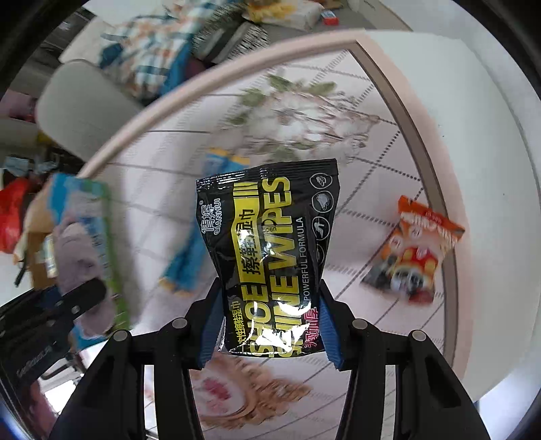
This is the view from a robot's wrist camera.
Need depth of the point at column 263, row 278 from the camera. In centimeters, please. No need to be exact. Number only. 10
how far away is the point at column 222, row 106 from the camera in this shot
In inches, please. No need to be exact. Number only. 8
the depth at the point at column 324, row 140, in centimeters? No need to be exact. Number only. 19
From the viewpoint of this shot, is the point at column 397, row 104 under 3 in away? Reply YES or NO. NO
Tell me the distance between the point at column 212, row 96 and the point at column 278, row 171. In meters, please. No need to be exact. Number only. 0.20
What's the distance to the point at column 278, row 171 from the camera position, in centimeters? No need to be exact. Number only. 10
